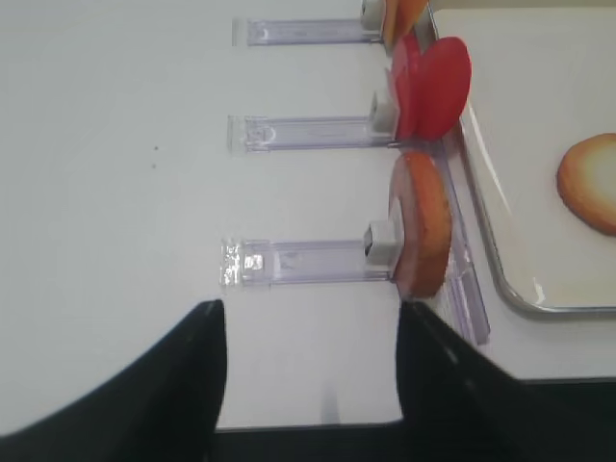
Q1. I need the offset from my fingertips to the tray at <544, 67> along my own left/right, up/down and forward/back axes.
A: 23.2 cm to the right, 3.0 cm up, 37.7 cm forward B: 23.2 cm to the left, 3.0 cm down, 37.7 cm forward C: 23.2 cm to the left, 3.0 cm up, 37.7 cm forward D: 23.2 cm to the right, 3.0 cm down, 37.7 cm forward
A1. A

